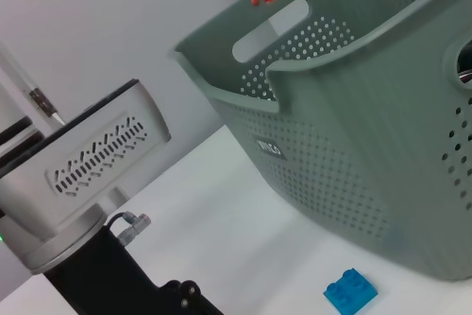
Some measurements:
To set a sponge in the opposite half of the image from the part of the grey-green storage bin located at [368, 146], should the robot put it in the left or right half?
left
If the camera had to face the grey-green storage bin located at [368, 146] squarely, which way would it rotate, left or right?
right
